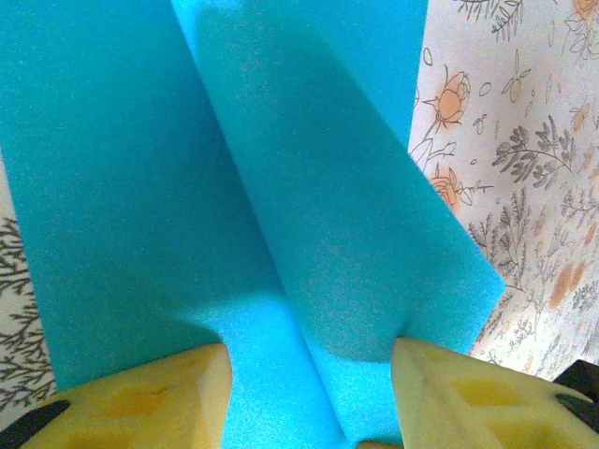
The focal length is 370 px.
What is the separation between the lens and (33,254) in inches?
2.42

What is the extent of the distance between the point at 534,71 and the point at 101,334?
0.188 meters

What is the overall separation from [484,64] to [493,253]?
0.096m

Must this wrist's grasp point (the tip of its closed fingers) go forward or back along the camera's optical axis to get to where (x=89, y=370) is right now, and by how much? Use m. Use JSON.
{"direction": "back", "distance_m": 0.022}

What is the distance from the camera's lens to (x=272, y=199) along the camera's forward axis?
8.6 centimetres

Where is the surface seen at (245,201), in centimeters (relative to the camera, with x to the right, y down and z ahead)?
(-1.3, -0.5, 8.3)

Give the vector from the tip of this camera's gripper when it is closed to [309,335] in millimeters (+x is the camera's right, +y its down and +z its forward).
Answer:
(0, -3, 11)

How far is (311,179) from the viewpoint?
8.6 cm

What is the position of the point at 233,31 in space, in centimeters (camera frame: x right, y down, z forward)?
(-1.3, -3.7, 7.0)

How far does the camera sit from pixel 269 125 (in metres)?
0.079

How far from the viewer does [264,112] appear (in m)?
0.078

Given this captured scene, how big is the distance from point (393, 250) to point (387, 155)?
0.025 metres

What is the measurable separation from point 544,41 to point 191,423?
19.2 cm

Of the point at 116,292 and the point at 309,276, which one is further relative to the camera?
the point at 309,276

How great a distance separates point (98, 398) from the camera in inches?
2.59

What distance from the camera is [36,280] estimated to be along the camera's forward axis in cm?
6.3

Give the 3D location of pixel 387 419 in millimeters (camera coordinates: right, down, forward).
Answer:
(28, 64, 120)

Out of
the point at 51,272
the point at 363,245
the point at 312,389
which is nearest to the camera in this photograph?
the point at 51,272

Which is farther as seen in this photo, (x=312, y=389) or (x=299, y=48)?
(x=312, y=389)

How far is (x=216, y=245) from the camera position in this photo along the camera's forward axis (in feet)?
0.269

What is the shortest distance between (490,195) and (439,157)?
5.1 centimetres

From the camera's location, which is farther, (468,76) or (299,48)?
(468,76)

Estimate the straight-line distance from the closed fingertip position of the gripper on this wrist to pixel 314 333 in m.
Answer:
0.011

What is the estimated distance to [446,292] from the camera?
10.2cm

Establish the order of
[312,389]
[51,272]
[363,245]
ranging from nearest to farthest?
[51,272] < [363,245] < [312,389]

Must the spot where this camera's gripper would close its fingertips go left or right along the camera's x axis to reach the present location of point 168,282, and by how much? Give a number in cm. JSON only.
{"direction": "left", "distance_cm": 3.0}
